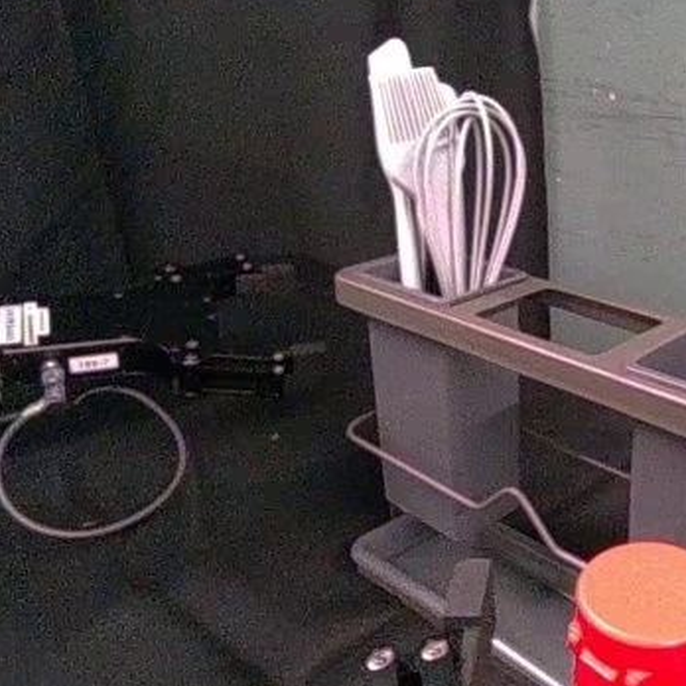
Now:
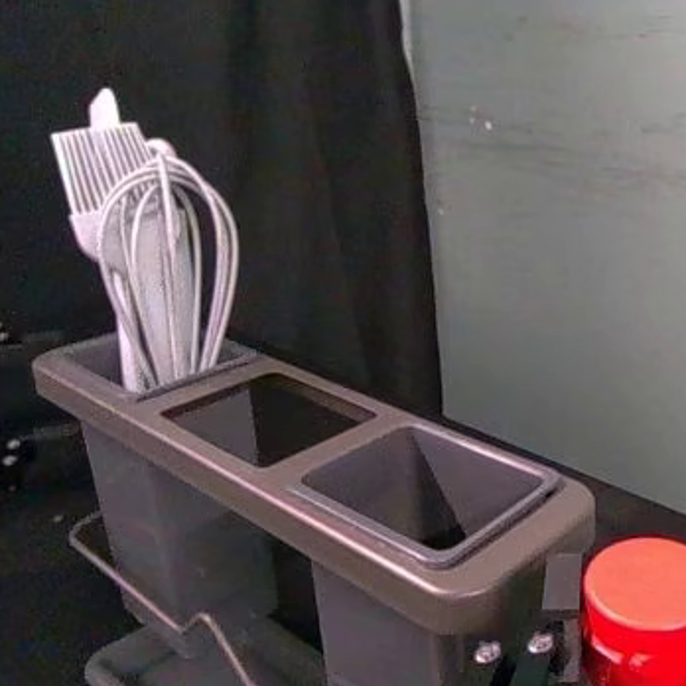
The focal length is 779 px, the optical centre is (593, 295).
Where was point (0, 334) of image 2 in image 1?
[244, 264]
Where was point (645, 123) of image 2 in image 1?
out of view
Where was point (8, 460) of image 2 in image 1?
[277, 369]
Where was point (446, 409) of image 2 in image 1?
hidden
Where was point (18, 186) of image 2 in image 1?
[188, 145]
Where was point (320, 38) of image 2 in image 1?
[455, 11]
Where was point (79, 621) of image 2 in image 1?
[325, 517]
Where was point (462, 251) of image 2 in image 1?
[577, 217]
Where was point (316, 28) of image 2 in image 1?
[452, 1]
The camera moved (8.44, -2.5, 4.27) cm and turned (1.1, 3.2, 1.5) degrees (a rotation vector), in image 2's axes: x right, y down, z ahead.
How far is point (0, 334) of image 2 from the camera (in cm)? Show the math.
Same point in image 1: (244, 264)
Lens distortion: too large to triangulate
Depth ≈ 42.2 cm
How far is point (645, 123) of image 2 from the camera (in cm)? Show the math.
Same point in image 1: out of view, so can't triangulate
Depth ≈ 76.8 cm
